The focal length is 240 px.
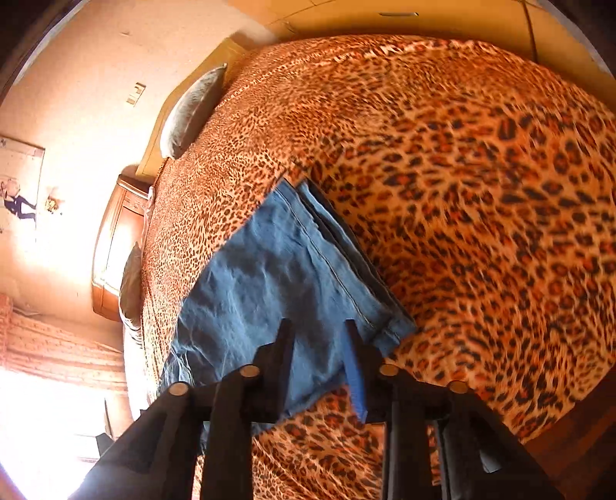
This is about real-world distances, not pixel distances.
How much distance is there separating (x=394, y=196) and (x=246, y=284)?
0.656 feet

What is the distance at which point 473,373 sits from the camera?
0.439ft

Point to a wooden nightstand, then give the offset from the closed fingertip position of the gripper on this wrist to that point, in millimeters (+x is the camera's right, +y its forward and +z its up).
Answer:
(119, 246), offset (-1769, 1488, 190)

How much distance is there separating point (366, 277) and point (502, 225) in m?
0.124

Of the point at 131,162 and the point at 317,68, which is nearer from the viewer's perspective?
the point at 317,68

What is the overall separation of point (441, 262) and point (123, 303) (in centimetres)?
112.2

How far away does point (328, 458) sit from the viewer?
179 millimetres

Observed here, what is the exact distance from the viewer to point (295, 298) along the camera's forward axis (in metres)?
0.238

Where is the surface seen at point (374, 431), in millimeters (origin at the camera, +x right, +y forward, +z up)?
(55, 164, -148)

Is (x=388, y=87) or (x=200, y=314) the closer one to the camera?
(x=388, y=87)

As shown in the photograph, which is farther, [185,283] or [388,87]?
[185,283]

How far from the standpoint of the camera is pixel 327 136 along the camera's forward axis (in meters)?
0.282

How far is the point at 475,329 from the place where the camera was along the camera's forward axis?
0.466ft

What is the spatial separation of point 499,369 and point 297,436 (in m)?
0.211

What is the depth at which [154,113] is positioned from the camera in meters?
1.125

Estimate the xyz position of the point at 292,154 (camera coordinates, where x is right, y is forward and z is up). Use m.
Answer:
(-0.030, 0.321, 0.160)

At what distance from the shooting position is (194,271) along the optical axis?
0.456 m

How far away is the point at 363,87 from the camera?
0.874 feet
